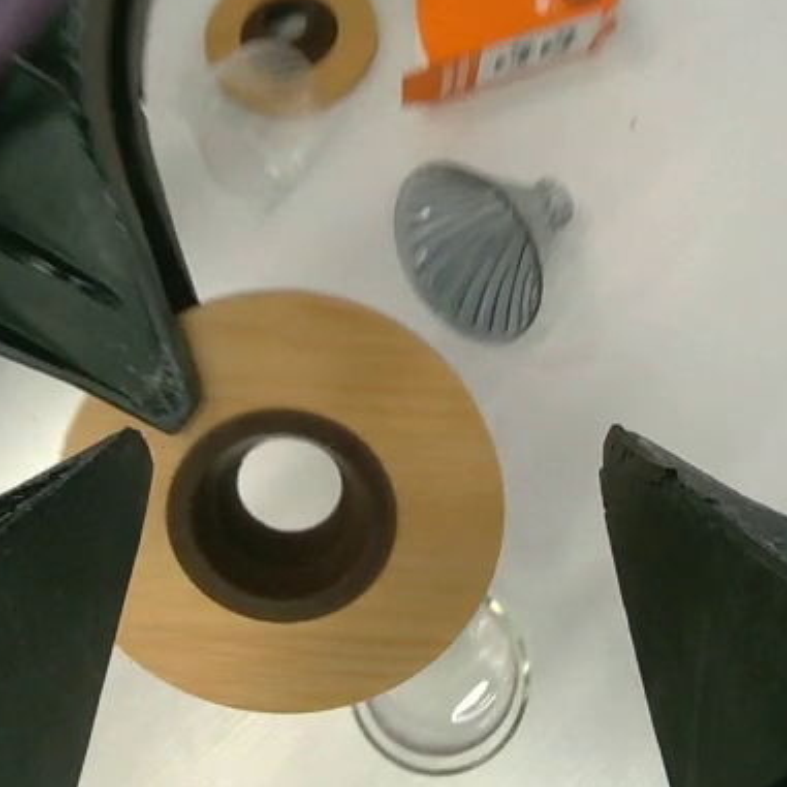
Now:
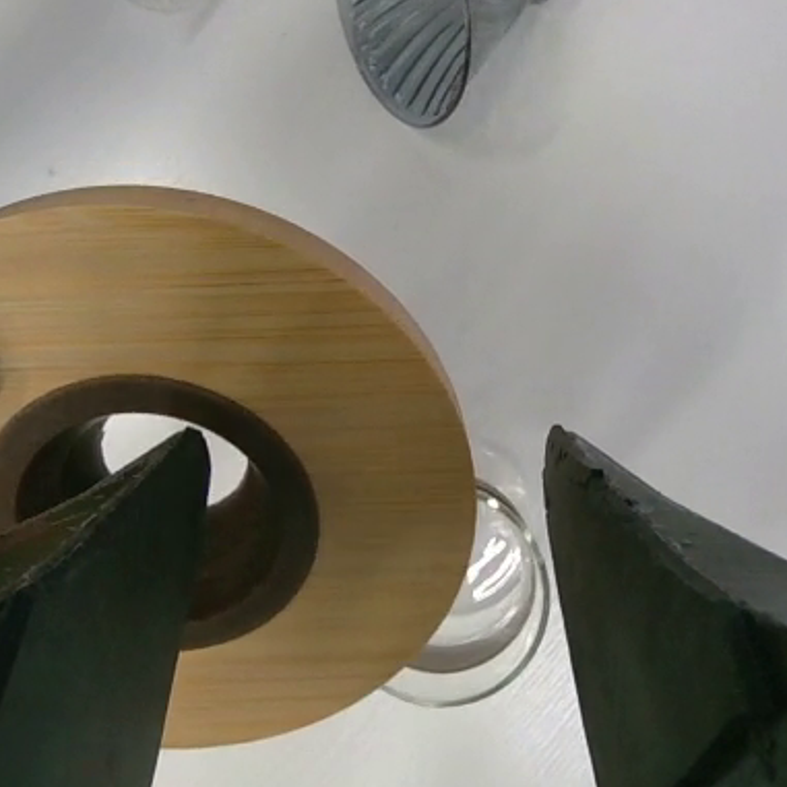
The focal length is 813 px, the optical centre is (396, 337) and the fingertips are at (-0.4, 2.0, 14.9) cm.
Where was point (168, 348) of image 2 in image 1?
[316, 392]
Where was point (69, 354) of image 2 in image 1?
[252, 390]
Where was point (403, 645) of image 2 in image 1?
[441, 634]
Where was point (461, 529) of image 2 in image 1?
[493, 544]
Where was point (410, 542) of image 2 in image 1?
[456, 551]
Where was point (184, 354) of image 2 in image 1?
[326, 397]
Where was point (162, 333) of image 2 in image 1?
[314, 382]
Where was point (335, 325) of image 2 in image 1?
[426, 387]
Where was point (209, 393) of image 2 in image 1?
[338, 425]
